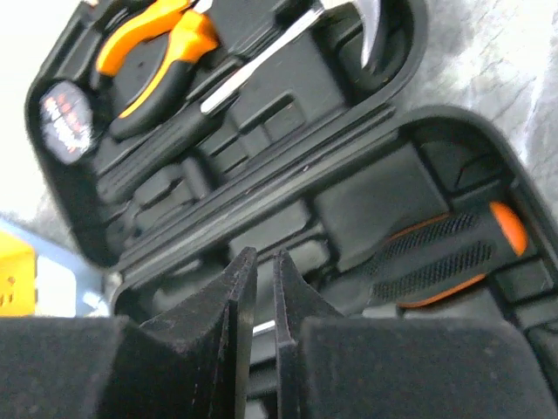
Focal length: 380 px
range to the surface at x=184, y=39 ... 19.6 centimeters
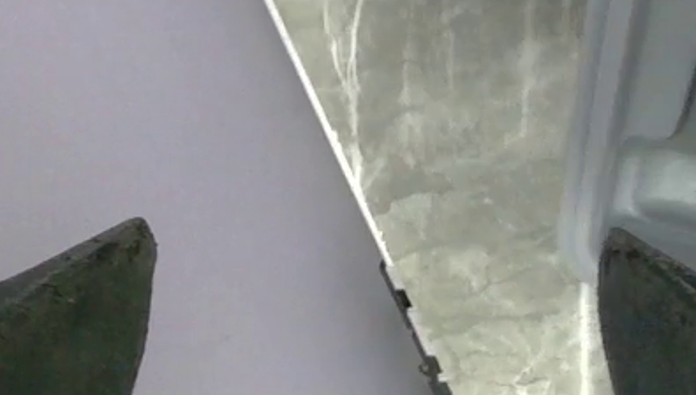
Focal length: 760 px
range to the surface at x=515, y=288 ... 21.5 centimeters
